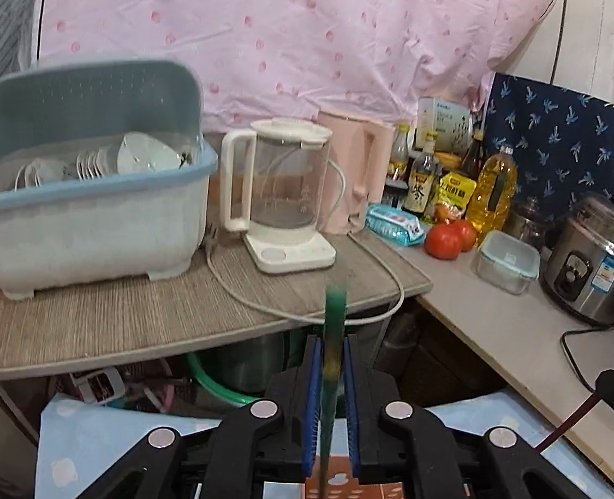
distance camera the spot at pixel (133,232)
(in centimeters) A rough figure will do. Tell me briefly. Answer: The distance from the camera to the spot at pixel (133,232) is 40 cm.
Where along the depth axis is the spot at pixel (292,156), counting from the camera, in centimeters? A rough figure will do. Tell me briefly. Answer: Seen from the camera, the spot at pixel (292,156) lies at a depth of 51 cm.
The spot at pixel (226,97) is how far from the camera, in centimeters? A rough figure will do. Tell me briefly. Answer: The spot at pixel (226,97) appears at a camera distance of 62 cm.
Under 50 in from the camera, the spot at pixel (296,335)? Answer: yep
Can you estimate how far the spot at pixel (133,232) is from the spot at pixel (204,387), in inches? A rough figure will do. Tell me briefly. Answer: From the spot at pixel (204,387) to the spot at pixel (133,232) it is 14 in.
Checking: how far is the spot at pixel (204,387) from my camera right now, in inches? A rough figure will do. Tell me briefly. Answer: The camera sees the spot at pixel (204,387) at a depth of 23 in.
